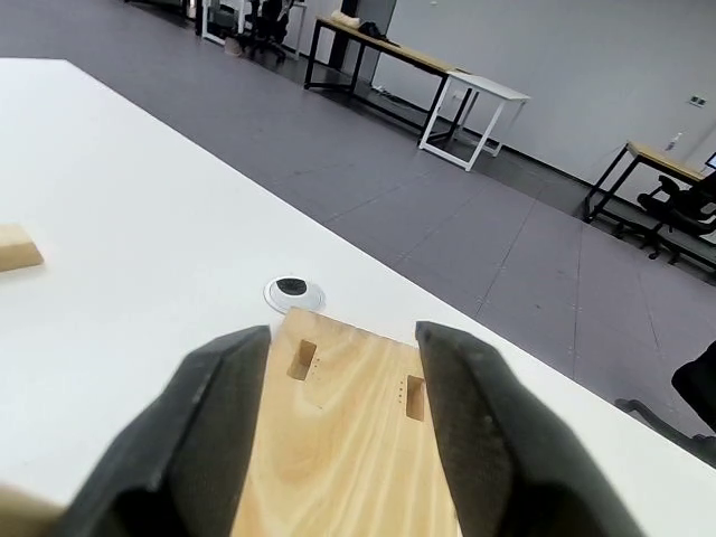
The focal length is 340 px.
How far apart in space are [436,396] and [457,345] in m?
0.016

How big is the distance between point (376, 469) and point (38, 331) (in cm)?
21.7

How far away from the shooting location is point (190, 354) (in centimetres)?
7.3

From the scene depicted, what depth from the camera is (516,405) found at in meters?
0.062

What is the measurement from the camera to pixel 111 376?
0.198 meters

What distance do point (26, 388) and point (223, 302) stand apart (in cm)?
11.6

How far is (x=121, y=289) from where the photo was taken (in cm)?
24.1

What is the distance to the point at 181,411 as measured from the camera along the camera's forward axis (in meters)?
0.060

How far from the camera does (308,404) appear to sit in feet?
0.625

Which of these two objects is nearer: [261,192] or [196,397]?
[196,397]

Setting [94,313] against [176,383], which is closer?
[176,383]

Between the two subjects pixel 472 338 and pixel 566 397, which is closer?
pixel 472 338

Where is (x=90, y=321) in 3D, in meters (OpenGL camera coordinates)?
(-0.170, -0.018, -0.218)

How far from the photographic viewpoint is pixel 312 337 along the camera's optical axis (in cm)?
23.3

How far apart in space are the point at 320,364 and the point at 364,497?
0.079 m

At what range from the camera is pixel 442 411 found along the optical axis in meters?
0.080

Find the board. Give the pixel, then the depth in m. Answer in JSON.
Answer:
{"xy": [346, 425], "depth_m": 0.187}

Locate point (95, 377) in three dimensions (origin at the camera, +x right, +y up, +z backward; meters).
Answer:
(-0.149, -0.048, -0.195)
